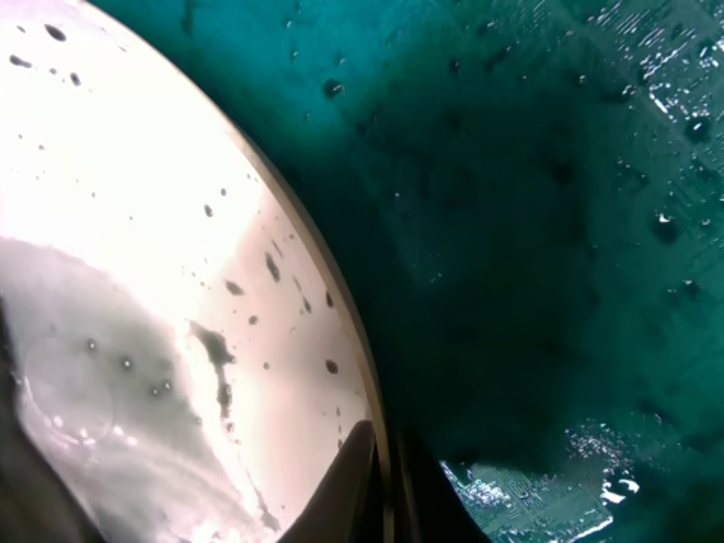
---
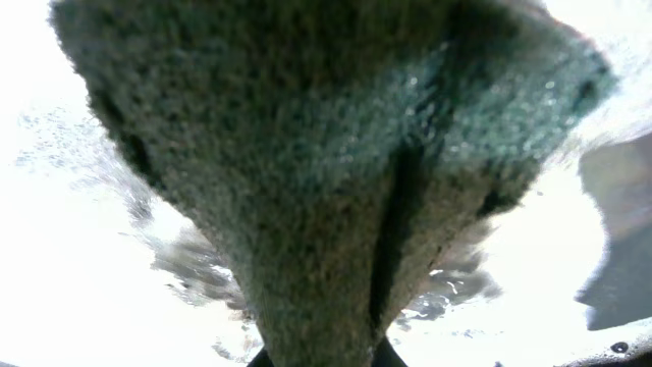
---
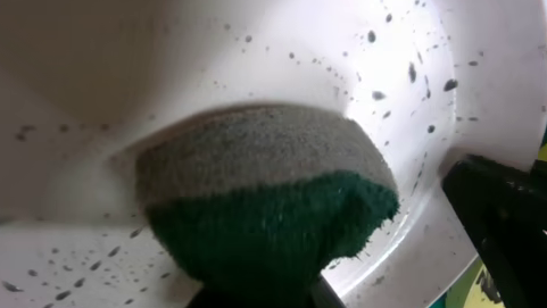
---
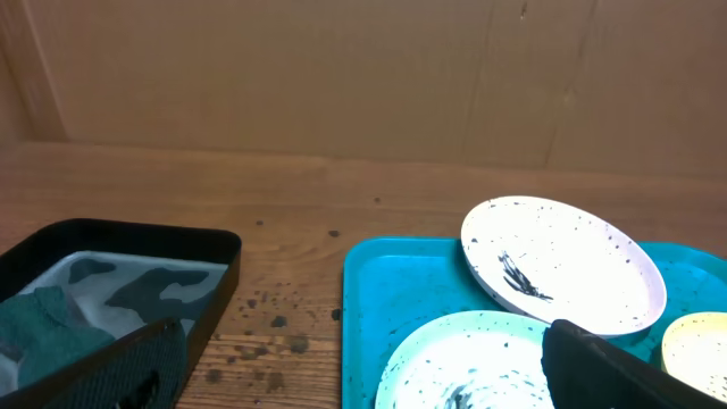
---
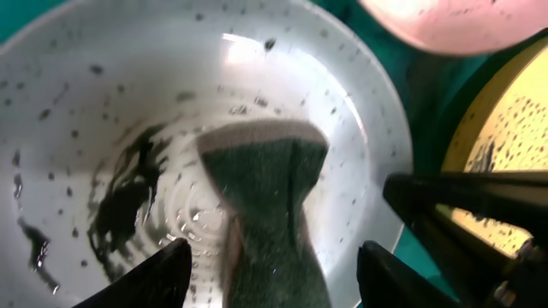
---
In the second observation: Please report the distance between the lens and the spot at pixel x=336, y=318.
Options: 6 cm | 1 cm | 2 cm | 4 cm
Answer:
6 cm
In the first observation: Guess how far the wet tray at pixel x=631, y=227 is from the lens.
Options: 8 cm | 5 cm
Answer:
8 cm
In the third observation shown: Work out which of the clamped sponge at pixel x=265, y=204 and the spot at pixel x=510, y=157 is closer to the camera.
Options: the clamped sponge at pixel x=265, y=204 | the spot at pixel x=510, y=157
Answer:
the clamped sponge at pixel x=265, y=204
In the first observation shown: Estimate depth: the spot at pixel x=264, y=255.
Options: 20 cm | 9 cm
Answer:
9 cm
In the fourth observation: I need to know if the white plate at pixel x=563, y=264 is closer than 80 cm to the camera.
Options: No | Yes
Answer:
Yes
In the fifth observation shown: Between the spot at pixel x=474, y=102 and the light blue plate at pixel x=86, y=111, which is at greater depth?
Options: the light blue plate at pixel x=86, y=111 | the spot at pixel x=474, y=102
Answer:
the spot at pixel x=474, y=102
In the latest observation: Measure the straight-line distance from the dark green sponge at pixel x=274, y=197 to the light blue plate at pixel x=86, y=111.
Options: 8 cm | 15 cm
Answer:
8 cm
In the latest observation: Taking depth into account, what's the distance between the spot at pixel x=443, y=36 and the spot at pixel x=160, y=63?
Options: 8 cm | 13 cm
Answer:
13 cm
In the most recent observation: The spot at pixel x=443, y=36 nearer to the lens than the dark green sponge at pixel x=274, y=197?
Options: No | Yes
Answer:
No
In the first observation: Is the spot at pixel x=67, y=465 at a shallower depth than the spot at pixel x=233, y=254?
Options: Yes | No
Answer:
No
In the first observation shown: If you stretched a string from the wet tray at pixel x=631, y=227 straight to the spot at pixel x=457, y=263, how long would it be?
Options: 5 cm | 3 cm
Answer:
3 cm
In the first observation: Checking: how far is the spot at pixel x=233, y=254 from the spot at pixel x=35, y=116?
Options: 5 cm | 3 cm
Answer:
5 cm
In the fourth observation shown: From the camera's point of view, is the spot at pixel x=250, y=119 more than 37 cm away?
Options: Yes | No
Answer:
Yes
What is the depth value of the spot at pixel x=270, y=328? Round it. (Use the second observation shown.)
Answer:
6 cm
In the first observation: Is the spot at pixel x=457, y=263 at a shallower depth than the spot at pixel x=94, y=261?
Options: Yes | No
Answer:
Yes
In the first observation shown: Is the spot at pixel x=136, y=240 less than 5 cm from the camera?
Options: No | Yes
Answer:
No
